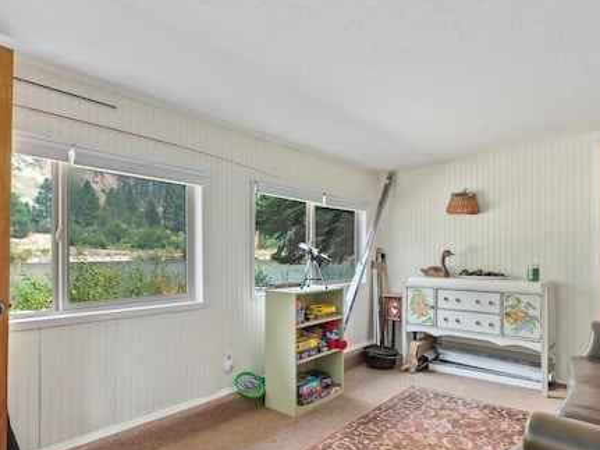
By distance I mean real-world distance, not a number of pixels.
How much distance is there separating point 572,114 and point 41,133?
338 cm

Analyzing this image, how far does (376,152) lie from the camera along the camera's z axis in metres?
3.82

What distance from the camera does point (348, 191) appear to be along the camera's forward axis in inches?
167

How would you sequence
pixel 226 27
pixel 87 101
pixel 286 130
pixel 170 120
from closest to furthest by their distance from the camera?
pixel 226 27 < pixel 87 101 < pixel 170 120 < pixel 286 130

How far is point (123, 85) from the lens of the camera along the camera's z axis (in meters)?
2.17

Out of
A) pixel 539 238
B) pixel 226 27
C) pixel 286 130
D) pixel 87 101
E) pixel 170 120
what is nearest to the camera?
pixel 226 27

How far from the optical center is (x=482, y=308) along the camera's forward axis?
11.6 feet

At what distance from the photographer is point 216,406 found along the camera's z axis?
101 inches

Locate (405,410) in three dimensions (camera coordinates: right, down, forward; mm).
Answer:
(741, 1329, 2854)

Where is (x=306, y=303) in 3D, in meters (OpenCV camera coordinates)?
(0.04, 0.66, 3.31)

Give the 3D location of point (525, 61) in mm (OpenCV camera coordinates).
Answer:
(1091, -793, 2152)

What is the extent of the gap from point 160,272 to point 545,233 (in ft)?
10.7

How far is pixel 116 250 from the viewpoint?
7.39 ft

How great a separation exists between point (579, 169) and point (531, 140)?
0.44 meters

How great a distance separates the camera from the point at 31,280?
6.14ft

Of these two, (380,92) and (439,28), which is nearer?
(439,28)

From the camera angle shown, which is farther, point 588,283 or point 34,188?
point 588,283

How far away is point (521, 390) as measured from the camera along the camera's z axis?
3.38 meters

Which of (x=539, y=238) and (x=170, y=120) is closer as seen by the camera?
(x=170, y=120)

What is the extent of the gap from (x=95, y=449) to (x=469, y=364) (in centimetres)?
325

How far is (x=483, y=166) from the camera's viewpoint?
4060 millimetres

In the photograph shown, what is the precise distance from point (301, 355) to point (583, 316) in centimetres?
239

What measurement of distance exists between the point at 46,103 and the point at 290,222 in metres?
2.15
